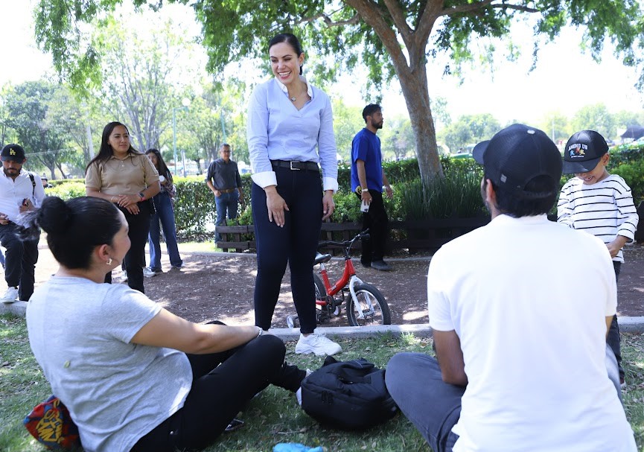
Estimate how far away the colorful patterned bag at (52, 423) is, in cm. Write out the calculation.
Edge pixels: (37, 404), (76, 451)
Physical size ≈ 26.7 cm
Apparent size = √((76 - 37)² + (451 - 404)²) = 61 px
Focal length ≈ 570 px
Depth = focal length · physical size / apparent size = 570 · 26.7 / 61 = 249.5 cm
